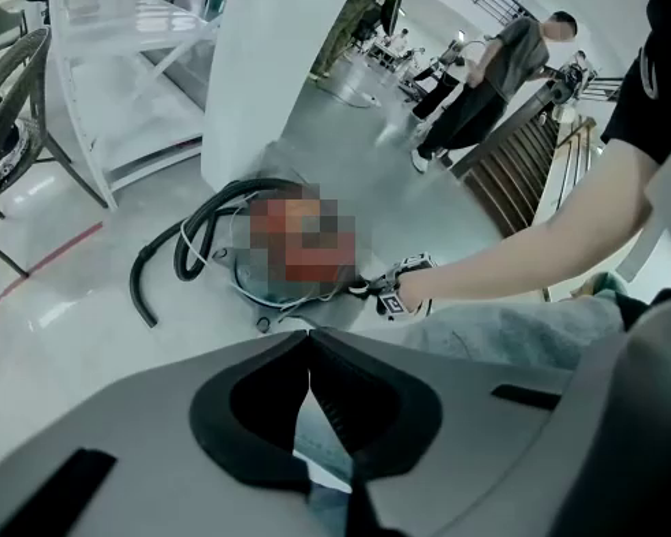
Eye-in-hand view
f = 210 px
Between point (420, 250) and point (357, 62), which is nearer the lens? point (420, 250)
Of point (295, 69) and point (166, 268), which sits deeper in the scene? point (166, 268)
How far from the camera would you say point (248, 148) is in cm? Digits only. 65
Can you tell how far point (432, 237) is from the camera in cm? Digits only. 121
How far does point (268, 323) lie from the point of view of this shot in cm? Digits only. 72
Measure how far point (357, 62) and point (432, 237) are from each other. [cm] Digits only. 343
